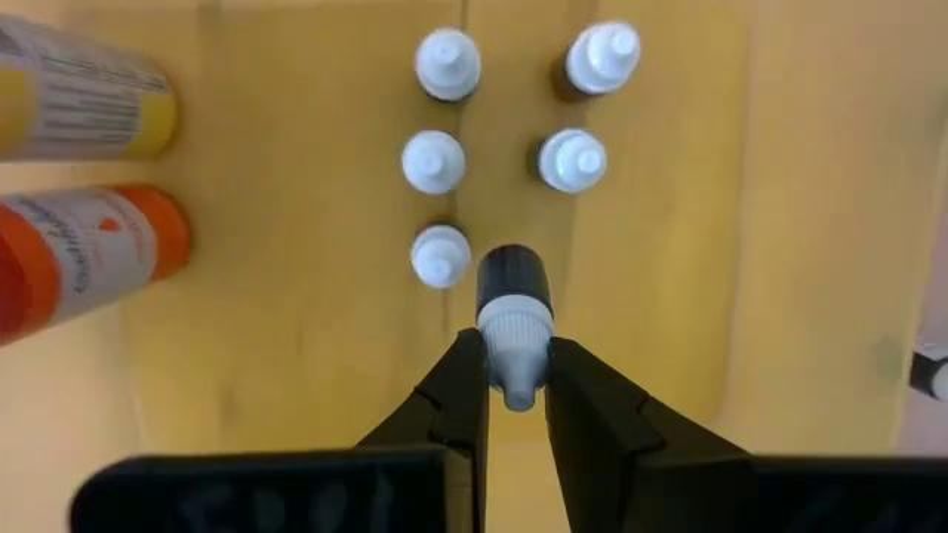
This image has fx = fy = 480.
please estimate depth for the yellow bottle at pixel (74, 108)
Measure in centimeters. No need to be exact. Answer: ~12 cm
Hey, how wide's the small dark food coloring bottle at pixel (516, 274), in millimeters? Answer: ~16 mm
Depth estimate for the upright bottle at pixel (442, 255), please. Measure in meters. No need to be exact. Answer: ~0.13 m
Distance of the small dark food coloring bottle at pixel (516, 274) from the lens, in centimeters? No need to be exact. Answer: ~12 cm
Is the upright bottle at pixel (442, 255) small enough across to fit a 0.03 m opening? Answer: yes
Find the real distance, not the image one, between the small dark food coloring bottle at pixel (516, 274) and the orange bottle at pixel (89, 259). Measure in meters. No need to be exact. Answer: ~0.11 m
